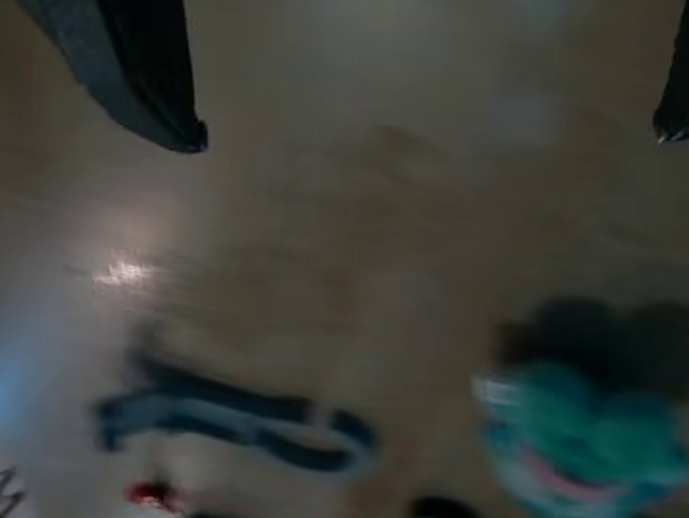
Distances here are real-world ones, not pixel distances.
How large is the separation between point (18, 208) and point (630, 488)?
0.922ft

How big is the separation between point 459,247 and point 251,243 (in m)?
0.087

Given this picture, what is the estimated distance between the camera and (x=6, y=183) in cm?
32.2

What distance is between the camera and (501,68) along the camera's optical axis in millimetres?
222

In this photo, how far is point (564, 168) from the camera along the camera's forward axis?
247 millimetres

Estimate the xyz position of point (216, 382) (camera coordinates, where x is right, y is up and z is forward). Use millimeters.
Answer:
(-68, -66, 415)

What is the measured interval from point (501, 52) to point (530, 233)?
80 millimetres

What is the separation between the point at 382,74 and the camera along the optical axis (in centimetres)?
23.3

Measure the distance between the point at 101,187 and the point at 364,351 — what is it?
0.463 feet

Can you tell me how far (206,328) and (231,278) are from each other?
0.047 meters

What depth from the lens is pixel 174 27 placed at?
96mm

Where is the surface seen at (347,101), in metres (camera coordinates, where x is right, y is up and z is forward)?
(0.001, 0.051, 0.244)

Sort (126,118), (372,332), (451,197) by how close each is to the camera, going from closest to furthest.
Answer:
(126,118), (451,197), (372,332)

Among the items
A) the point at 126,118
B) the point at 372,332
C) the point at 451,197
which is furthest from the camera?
the point at 372,332

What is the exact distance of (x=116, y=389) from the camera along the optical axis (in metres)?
0.447

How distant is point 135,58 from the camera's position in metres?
0.081

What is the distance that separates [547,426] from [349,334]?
0.344ft

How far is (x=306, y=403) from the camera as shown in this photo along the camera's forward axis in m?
0.415

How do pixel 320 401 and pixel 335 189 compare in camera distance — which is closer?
pixel 335 189

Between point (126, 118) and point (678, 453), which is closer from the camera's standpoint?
point (126, 118)

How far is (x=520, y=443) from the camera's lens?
0.309m

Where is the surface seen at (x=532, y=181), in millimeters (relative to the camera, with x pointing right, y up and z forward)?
(63, 26, 256)
